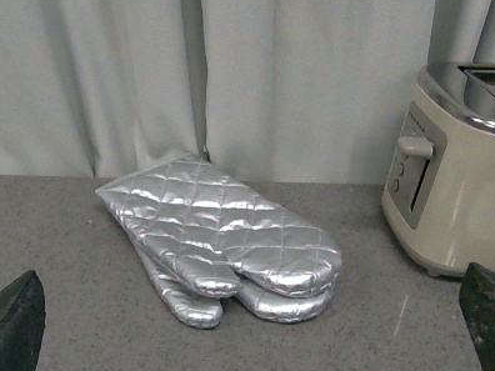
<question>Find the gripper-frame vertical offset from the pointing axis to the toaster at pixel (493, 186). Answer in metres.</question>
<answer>0.152 down</answer>
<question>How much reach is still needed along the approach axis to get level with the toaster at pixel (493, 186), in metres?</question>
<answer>0.308</answer>
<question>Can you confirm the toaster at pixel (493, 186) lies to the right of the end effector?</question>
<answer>yes</answer>
